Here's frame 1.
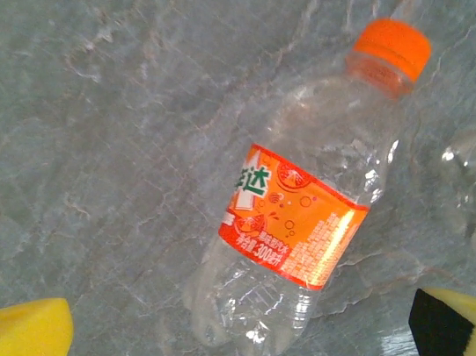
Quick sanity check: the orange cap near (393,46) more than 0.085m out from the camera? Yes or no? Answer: yes
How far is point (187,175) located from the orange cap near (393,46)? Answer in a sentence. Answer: The segment joining point (187,175) and the orange cap near (393,46) has a length of 0.123m.
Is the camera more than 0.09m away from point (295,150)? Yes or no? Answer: yes
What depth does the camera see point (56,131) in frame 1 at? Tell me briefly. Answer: Point (56,131) in frame 1 sits 0.221m from the camera.
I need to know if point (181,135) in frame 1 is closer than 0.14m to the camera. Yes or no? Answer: no
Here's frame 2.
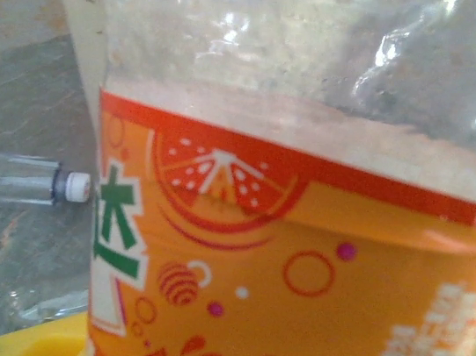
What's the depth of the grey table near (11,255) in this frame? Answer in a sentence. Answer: Looking through the camera, the grey table near (11,255) is about 0.346m away.
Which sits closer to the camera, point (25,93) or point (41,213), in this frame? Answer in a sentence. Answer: From the camera's viewpoint, the closer of point (25,93) and point (41,213) is point (41,213).
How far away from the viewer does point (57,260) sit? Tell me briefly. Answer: Point (57,260) is at a depth of 0.354m.
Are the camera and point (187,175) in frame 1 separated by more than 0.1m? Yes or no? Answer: yes
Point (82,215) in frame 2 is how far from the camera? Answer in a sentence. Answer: In camera coordinates, point (82,215) in frame 2 has a depth of 0.388m.
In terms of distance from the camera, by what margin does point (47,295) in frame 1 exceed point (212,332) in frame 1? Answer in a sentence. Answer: Behind point (212,332) in frame 1, at a greater camera distance, sits point (47,295) in frame 1, by 0.100m.
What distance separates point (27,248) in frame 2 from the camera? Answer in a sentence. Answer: The photo places point (27,248) in frame 2 at a depth of 0.354m.
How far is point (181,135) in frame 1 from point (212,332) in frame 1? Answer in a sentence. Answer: The vector from point (181,135) in frame 1 to point (212,332) in frame 1 has a length of 0.107m.
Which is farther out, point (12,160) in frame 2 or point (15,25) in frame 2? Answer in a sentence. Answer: Looking at point (12,160) in frame 2 and point (15,25) in frame 2, the one further back is point (15,25) in frame 2.
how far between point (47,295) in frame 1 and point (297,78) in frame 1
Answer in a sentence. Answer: Going straight from point (47,295) in frame 1 to point (297,78) in frame 1 covers 0.222m.
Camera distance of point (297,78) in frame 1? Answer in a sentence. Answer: The distance between the lens and point (297,78) in frame 1 is 0.179m.
